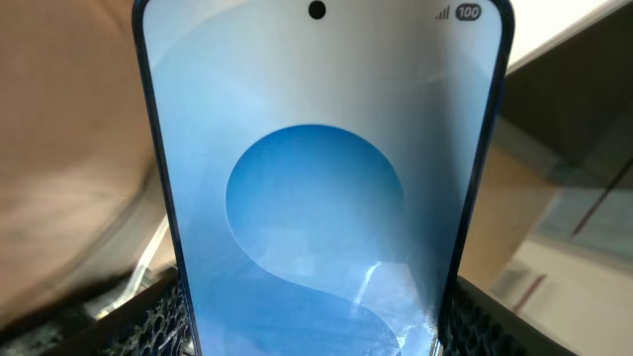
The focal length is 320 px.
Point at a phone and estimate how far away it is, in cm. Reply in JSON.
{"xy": [323, 99], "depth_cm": 7.4}
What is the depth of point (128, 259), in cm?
60.2
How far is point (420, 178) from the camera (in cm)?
8.0
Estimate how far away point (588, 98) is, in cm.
64.2
